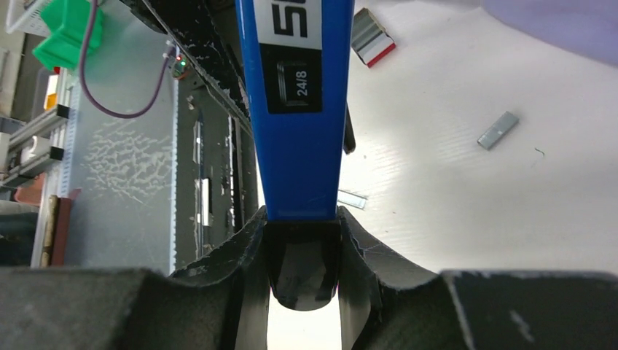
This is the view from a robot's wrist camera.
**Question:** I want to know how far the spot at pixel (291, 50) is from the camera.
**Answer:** about 7.1 cm

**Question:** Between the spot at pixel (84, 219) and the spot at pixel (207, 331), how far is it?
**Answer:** about 70.2 cm

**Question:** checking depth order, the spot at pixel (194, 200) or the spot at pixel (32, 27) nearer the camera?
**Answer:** the spot at pixel (194, 200)

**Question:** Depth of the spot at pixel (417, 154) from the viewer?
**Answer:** about 32.3 cm

